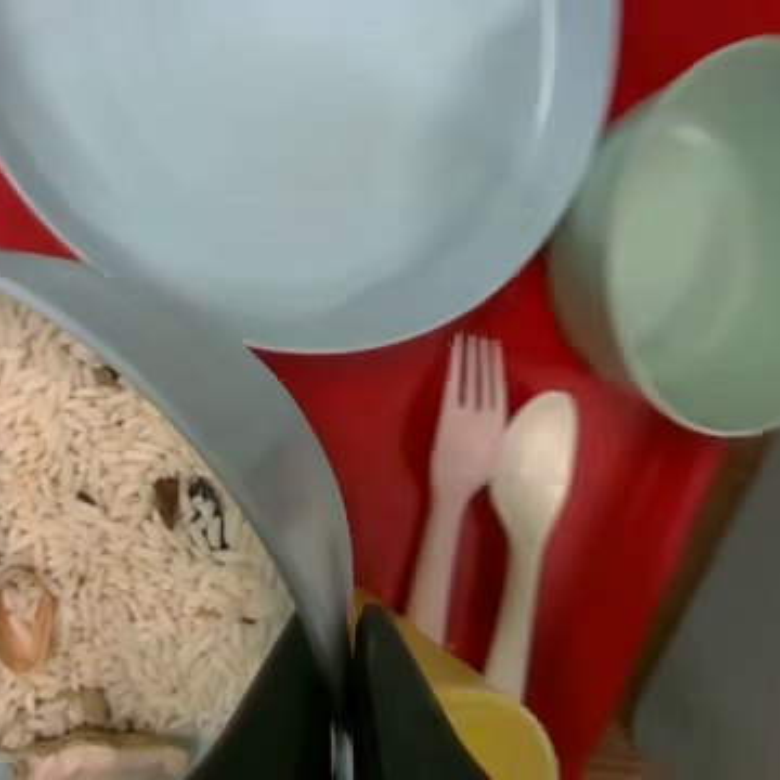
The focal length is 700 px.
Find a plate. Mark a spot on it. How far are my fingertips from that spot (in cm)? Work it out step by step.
Where the fingertips would meet: pixel (340, 640), depth ≈ 9.5 cm
Plate: pixel (261, 150), depth ≈ 20.2 cm
Ahead = object depth - fingertip depth = 20.2 - 9.5 = 10.7 cm
Right of the fingertips ≈ -2.4 cm
Down from the fingertips ≈ -10.3 cm
Distance = √(ahead² + right² + down²) = √(10.7² + (-2.4)² + (-10.3)²) = 15.0 cm
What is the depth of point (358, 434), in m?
0.228
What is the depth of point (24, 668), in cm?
13.0
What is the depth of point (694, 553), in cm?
29.6
